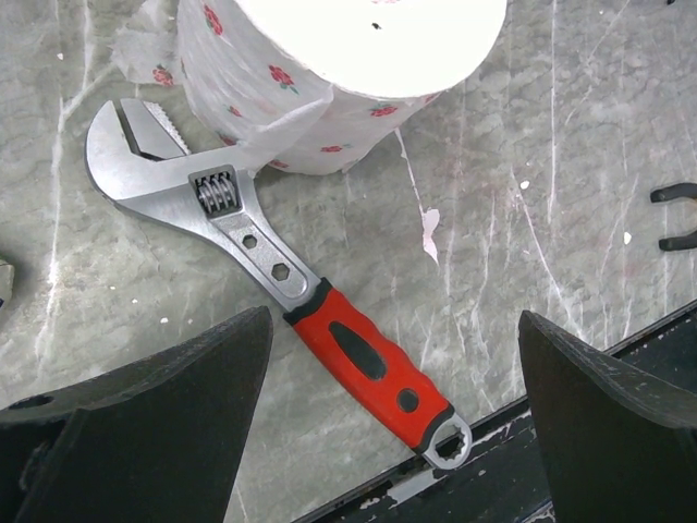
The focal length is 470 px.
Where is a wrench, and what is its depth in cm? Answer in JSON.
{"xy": [178, 187], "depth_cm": 21.2}
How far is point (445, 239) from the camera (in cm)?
29.2
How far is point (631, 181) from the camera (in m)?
0.38
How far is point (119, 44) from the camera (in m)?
0.22
